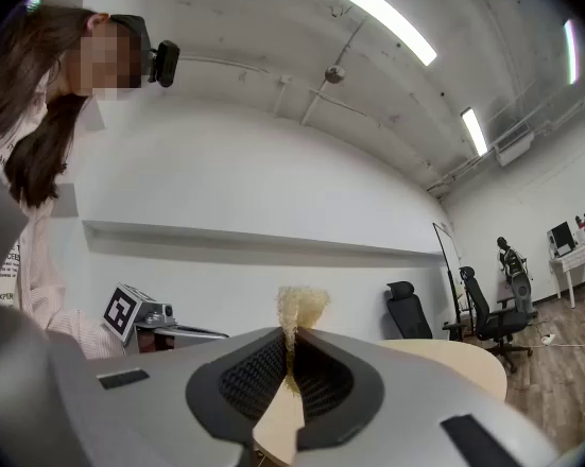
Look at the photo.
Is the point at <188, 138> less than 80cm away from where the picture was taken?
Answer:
Nope.
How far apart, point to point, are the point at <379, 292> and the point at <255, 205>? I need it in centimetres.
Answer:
133.9cm.
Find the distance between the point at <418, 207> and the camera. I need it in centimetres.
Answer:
228.7cm.
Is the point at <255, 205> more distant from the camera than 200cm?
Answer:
Nope.
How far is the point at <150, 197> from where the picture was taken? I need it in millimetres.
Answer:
766mm.
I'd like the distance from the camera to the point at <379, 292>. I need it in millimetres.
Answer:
1357mm.
